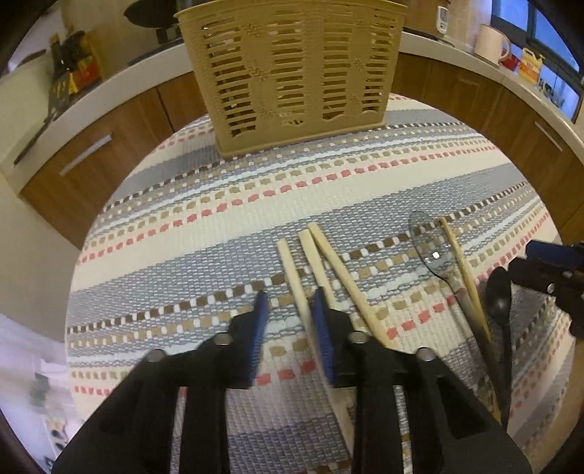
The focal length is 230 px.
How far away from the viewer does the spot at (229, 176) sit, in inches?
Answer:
~7.2 inches
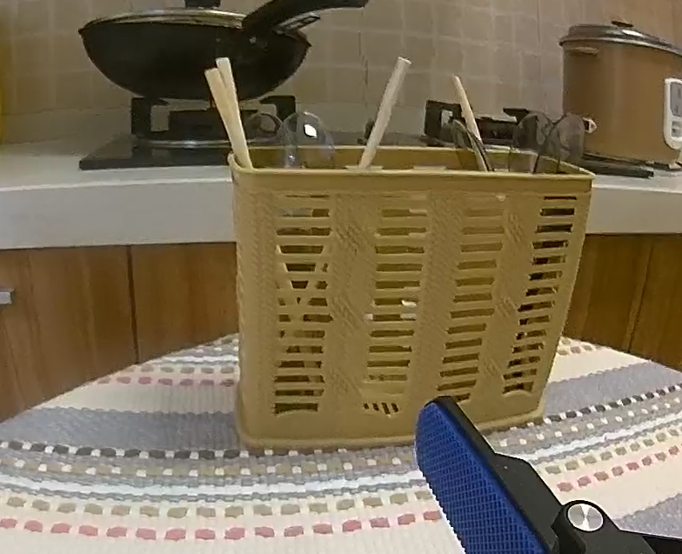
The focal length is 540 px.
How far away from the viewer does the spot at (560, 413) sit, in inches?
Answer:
~12.3 inches
